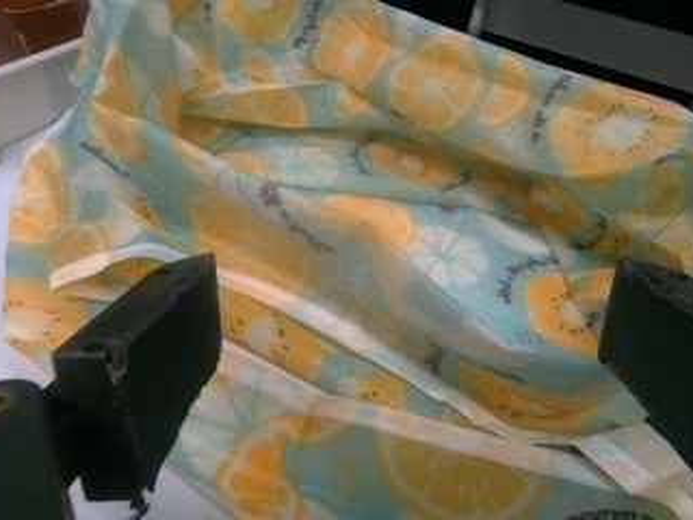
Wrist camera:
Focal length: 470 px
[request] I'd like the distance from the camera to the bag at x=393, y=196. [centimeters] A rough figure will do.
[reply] Depth: 25 cm.
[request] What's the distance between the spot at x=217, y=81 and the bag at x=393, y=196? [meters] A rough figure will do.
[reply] They're about 0.12 m apart.
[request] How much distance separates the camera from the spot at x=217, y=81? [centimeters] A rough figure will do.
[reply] That's 26 cm.
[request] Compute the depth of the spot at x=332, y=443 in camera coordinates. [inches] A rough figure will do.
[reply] Estimated at 6 in.
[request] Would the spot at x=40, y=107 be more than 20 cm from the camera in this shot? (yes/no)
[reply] Yes
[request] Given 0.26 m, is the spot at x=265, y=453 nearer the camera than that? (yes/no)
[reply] Yes
